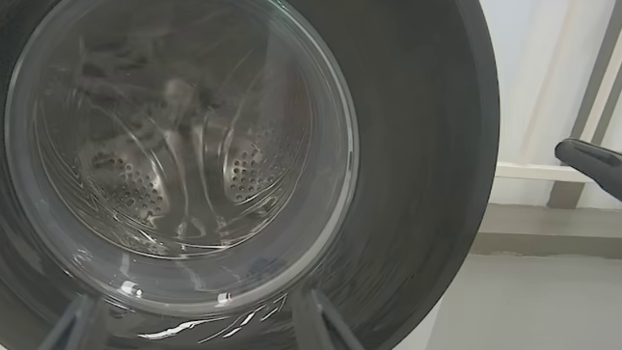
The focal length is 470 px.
distance camera the point at (610,66)
Answer in a sentence.
=> The depth is 1.45 m.
Camera-wise, the point at (528,242) or the point at (338,150), which is closer? Tell me briefly.
=> Closer: the point at (338,150)
Quick one: depth of the point at (560,175)? Answer in a sentence.
=> The point at (560,175) sits about 1.56 m away.
Depth estimate for the point at (314,114), please. Answer in a sentence.
=> I'd say 0.47 m.
does the point at (555,28) exceed 3 m in distance from the camera
Write 1 for yes and 0 for no.
=> 0
what depth is the point at (357,108) at
Tell me briefly.
=> 0.46 m or so.
